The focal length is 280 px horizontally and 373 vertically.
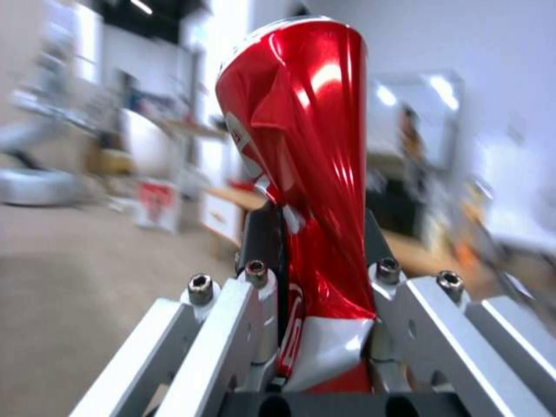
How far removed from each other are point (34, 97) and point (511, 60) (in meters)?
4.769

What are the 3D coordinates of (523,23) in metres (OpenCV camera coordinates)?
(2.529, -1.399, 2.927)

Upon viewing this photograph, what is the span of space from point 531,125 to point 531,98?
0.209m

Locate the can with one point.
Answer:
(307,150)

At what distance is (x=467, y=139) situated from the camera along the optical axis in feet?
10.974

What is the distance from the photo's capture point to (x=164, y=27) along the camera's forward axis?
16.105 ft

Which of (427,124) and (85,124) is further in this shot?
(427,124)

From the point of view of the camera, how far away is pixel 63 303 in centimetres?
124.8

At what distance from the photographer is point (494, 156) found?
2.176 metres

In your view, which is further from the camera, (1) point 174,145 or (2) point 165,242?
(1) point 174,145

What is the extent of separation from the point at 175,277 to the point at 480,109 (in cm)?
350.1

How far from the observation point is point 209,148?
4102 millimetres

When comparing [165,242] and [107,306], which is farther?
[165,242]

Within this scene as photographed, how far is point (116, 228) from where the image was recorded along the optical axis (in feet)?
7.615

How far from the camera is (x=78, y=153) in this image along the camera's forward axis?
131.53 inches

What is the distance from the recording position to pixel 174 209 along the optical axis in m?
2.463

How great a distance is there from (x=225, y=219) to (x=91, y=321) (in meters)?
0.882

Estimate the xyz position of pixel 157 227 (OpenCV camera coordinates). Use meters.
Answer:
(-1.052, 0.151, 2.456)
